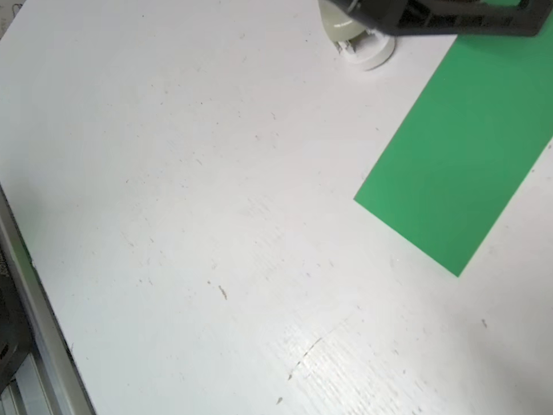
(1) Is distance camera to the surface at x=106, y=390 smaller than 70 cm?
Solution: yes
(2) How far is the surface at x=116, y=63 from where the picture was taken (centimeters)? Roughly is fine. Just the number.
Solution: 39
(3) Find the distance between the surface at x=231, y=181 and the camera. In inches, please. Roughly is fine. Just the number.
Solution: 11
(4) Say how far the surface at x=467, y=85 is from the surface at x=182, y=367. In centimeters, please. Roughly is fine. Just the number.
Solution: 22
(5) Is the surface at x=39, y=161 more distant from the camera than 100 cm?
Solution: no
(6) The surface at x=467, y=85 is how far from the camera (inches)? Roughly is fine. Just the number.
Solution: 6
